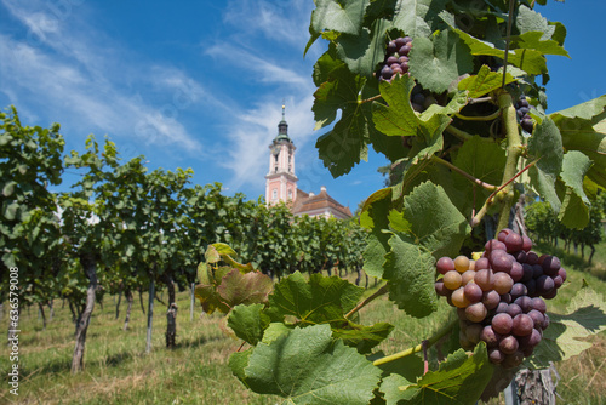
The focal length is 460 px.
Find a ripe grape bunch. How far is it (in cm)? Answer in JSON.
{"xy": [502, 296], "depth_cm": 47.9}
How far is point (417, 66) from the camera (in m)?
0.62
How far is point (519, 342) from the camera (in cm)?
47.5
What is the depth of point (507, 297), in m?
0.48
